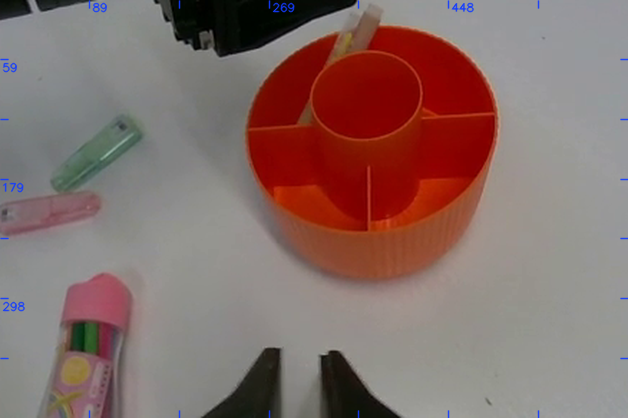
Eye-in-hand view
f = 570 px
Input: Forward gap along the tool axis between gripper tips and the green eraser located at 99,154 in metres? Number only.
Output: 0.303
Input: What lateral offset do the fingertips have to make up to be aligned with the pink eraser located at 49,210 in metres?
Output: 0.202 to the left
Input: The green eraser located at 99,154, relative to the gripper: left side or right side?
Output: left
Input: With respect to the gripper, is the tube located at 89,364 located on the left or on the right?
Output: left
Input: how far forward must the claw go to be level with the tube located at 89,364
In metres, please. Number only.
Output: 0.119
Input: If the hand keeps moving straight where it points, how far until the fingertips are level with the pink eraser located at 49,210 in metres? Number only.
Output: 0.258
